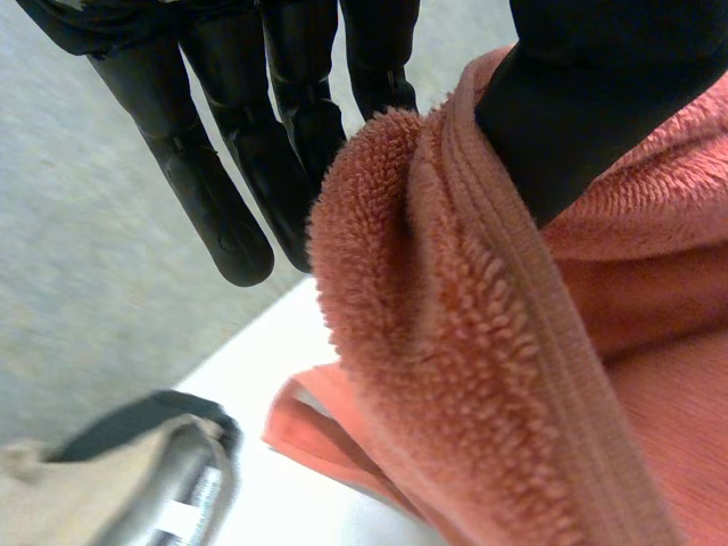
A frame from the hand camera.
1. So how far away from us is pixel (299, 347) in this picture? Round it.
About 50 cm
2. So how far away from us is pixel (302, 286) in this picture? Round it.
About 68 cm
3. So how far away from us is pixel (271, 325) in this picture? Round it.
About 61 cm
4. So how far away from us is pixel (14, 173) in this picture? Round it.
About 51 cm
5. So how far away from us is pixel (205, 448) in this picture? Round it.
About 34 cm
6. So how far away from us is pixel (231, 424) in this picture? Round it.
About 39 cm
